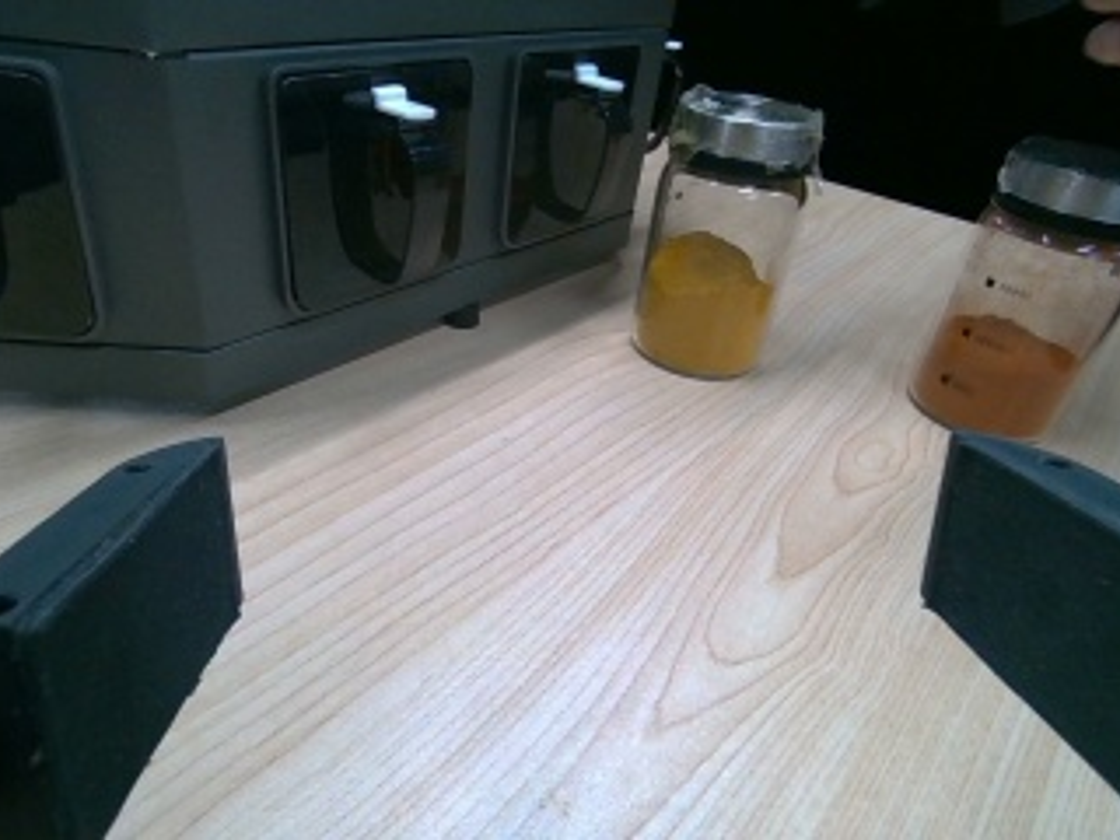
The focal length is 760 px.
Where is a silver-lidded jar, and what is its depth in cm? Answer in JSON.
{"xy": [743, 138], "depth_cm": 28.1}
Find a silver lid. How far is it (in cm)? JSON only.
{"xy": [1090, 183], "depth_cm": 25.9}
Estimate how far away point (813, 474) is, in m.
0.284
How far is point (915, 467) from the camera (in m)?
0.293
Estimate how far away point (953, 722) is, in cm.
19.8
